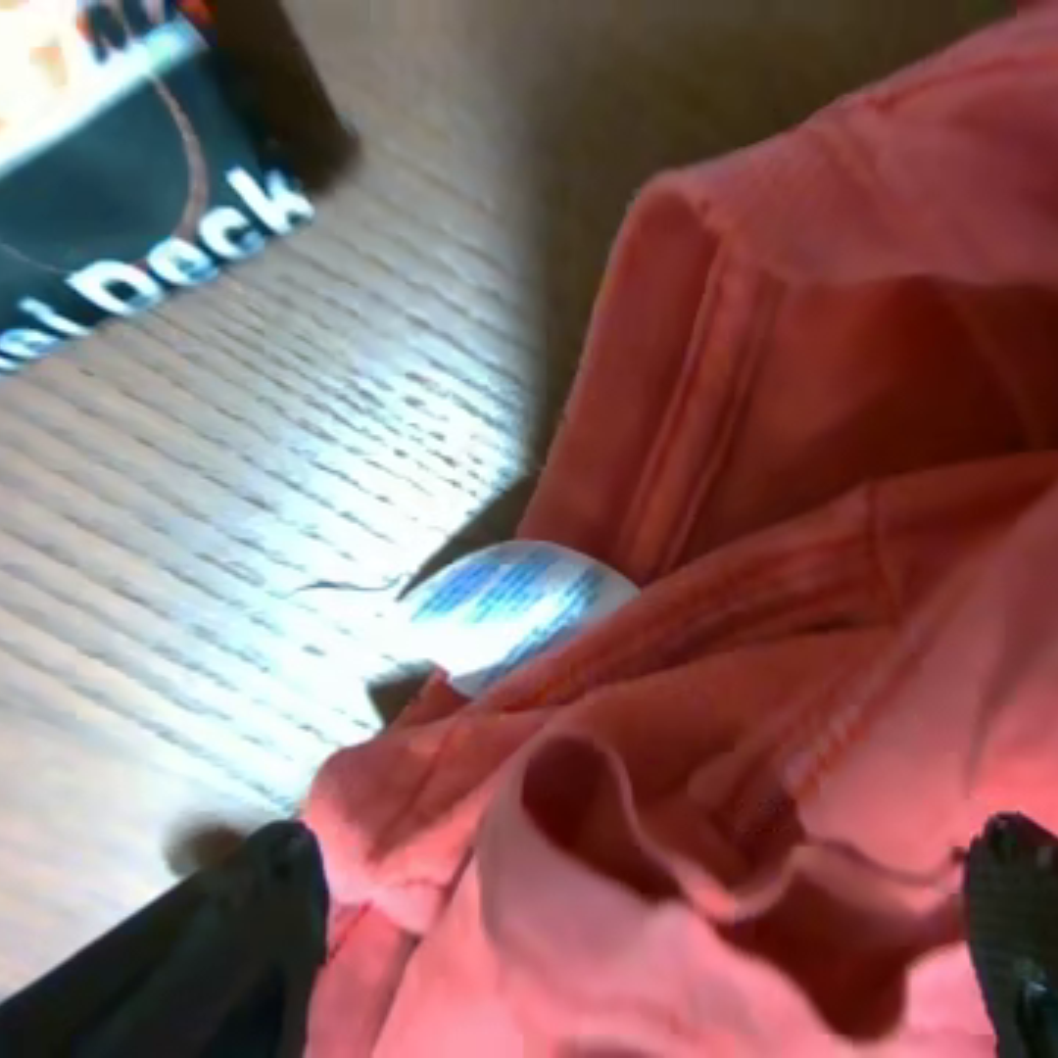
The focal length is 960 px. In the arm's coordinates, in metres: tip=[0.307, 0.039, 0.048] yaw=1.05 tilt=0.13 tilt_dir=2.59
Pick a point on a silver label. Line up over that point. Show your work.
Silver label: at (501, 601)
Where the gripper would land: (638, 816)
Gap right in the image ≈ -0.021 m
Gap up in the image ≈ 0.005 m
Image right, in the arm's axes = (cos(yaw), sin(yaw)) = (cos(1.05), sin(1.05)) = (0.498, 0.867)
Image up, in the arm's axes = (-sin(yaw), cos(yaw)) = (-0.867, 0.498)
Move = gap right × image right + gap up × image up = -0.021 × (0.498, 0.867) + 0.005 × (-0.867, 0.498) = (-0.015, -0.016) m
Target = tip + move = (0.307, 0.039) + (-0.015, -0.016) = (0.292, 0.023) m
Length of the move = √((-0.015)² + (-0.016)²) = 0.022 m
Lined up already (within 0.02 m)? 0.022 ≥ 0.02, so no
